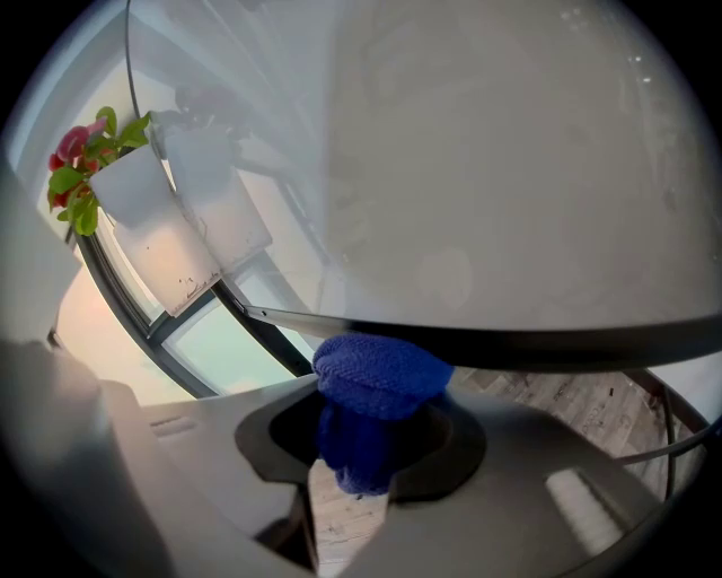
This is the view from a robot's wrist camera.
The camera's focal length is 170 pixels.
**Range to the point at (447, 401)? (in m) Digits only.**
0.065

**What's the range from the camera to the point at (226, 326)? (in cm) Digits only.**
71.6

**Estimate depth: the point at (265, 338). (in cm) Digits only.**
26.1

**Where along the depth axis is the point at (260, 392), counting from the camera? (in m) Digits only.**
0.067

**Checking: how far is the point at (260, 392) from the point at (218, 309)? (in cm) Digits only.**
87.7

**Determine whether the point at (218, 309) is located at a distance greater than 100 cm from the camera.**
No.

